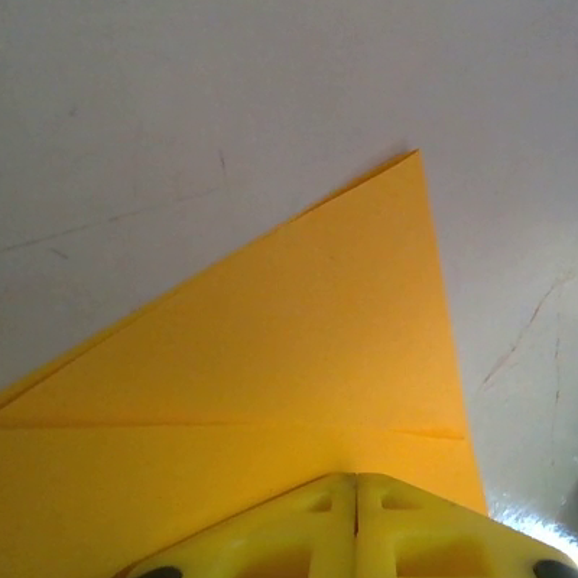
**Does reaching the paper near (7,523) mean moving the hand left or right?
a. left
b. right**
a

